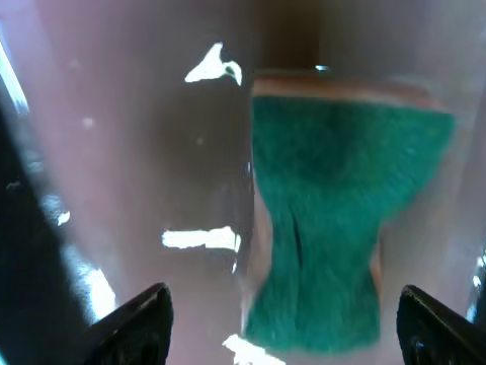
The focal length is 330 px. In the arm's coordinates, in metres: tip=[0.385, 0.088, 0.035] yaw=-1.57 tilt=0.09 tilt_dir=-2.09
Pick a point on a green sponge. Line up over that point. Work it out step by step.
Green sponge: at (337, 204)
Where the gripper would land: (280, 274)
Gap right in the picture ~ 0.016 m
Gap up in the picture ~ 0.026 m
Picture right, in the arm's axes = (cos(yaw), sin(yaw)) = (cos(-1.57), sin(-1.57)) = (0.001, -1.000)
Picture up, in the arm's axes = (-sin(yaw), cos(yaw)) = (1.000, 0.001)
Move = gap right * picture right + gap up * picture up = 0.016 * (0.001, -1.000) + 0.026 * (1.000, 0.001) = (0.026, -0.016) m
New position = tip + move = (0.385, 0.088) + (0.026, -0.016) = (0.411, 0.072) m
Distance to move = sqrt(0.026**2 + (-0.016)**2) = 0.031 m
Lined up already (within 0.02 m)? 0.031 >= 0.02, so no
